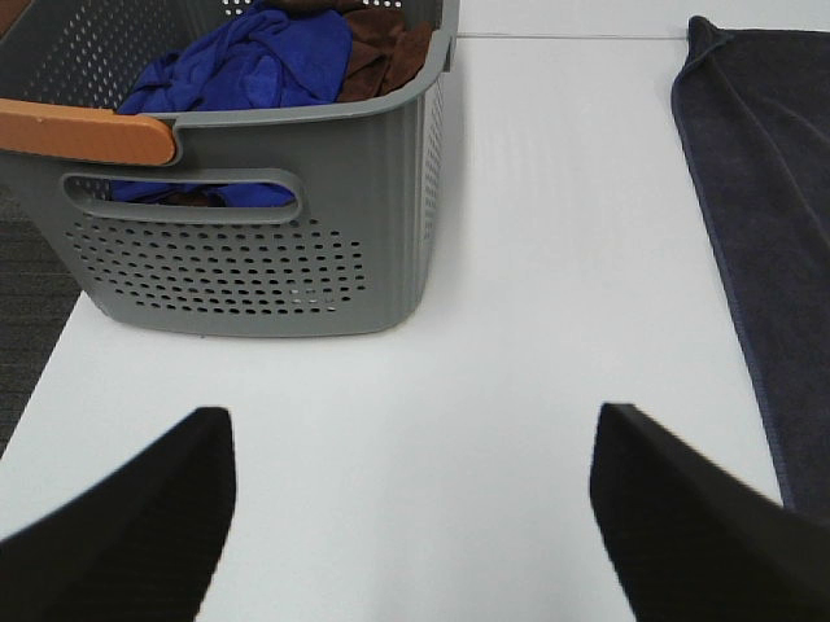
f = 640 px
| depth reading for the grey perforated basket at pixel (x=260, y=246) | 14.0 inches. |
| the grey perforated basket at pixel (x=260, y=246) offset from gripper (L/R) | Left by 3.2 inches. |
